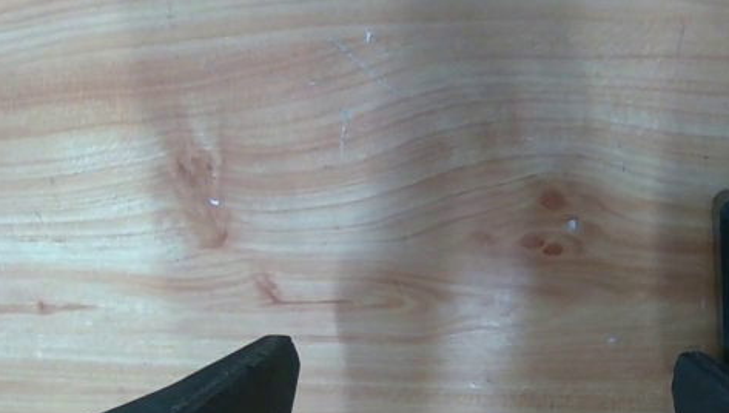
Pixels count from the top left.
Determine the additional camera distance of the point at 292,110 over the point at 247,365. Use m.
The range offset of the point at 292,110 beyond the point at 247,365 is 0.043 m.
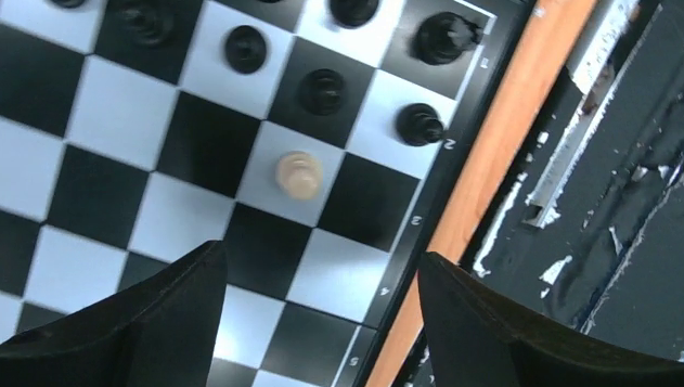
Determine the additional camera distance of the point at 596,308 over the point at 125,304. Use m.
The range offset of the point at 596,308 beyond the point at 125,304 is 0.129 m.
